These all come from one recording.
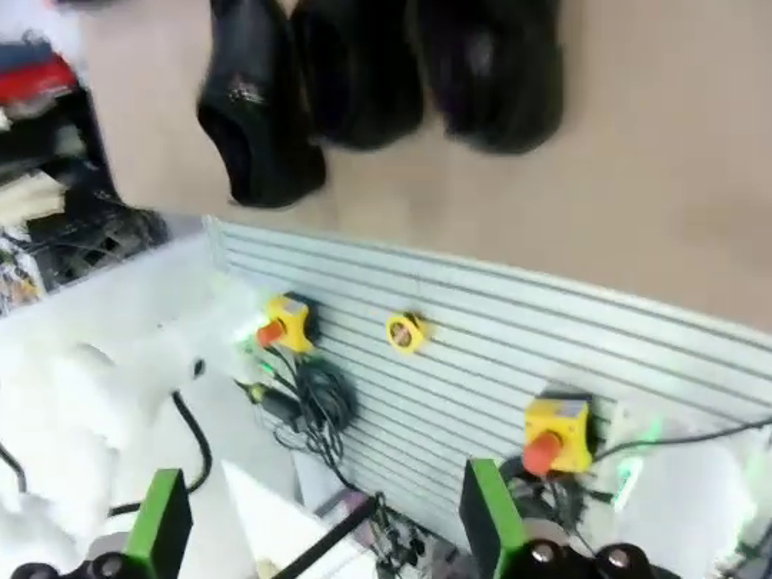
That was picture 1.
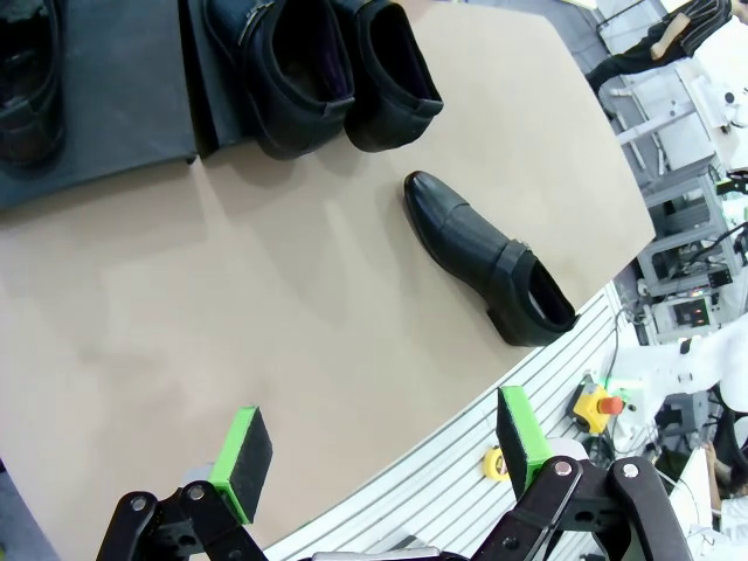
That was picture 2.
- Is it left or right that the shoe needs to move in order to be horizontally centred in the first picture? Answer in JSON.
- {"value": "right"}
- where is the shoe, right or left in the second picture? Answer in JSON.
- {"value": "right"}
